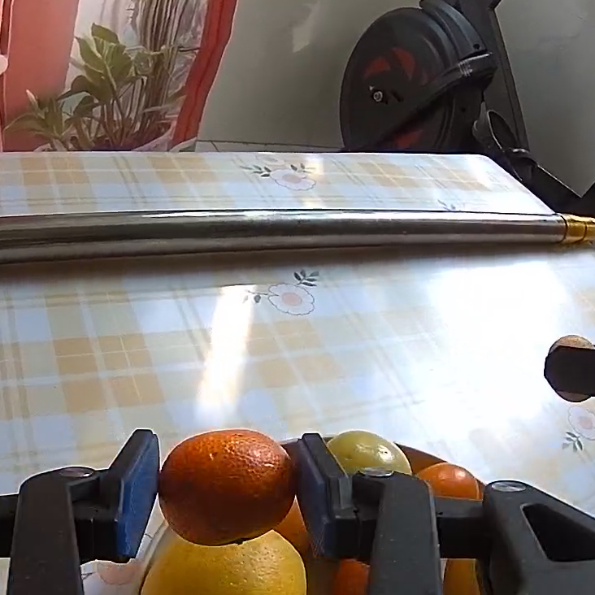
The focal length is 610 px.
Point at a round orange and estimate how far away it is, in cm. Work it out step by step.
Location: (223, 483)
Endpoints: (226, 429), (226, 544)
Apparent span = 544 - 429 = 115 px
True span ≈ 2.8 cm
Distance = focal length * true span / apparent span = 610 * 2.8 / 115 = 14.9 cm
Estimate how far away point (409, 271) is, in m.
0.434
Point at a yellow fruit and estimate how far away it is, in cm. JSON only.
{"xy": [250, 578], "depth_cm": 17.4}
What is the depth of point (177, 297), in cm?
35.5
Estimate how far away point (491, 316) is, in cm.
41.3
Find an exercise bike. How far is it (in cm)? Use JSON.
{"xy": [427, 76], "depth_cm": 120.4}
